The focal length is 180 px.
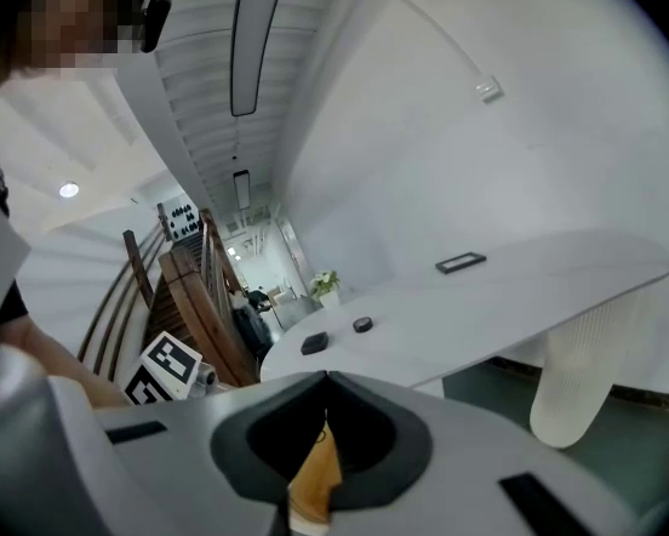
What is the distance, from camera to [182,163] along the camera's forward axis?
136.2 centimetres

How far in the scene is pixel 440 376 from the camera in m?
0.212

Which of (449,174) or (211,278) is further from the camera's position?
(211,278)

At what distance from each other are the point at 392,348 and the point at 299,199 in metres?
2.374

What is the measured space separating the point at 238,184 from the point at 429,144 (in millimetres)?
2316

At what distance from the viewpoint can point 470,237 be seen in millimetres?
762

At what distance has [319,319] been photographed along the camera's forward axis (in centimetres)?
63.1

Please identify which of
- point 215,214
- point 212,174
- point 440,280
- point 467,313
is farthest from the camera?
point 215,214

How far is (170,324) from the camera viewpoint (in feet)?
5.697

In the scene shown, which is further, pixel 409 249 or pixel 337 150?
pixel 337 150

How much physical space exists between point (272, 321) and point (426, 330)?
12.588 feet

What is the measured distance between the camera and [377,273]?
1.575m

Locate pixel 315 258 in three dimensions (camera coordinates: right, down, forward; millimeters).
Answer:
(-284, -139, 2759)

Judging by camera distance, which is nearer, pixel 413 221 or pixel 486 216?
pixel 486 216

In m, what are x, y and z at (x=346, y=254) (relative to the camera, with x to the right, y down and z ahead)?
(0.121, -0.147, 1.917)

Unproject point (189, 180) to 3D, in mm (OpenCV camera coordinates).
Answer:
(-1634, -1027, 1657)

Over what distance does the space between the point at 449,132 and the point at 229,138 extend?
2.162m

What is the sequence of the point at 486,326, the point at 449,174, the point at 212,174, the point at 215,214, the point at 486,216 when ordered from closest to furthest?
1. the point at 486,326
2. the point at 486,216
3. the point at 449,174
4. the point at 212,174
5. the point at 215,214

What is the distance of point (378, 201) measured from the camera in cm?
121.6

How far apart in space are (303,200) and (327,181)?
724mm

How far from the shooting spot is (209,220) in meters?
2.454

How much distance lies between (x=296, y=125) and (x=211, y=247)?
5.530 ft

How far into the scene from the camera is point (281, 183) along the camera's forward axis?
2.673m
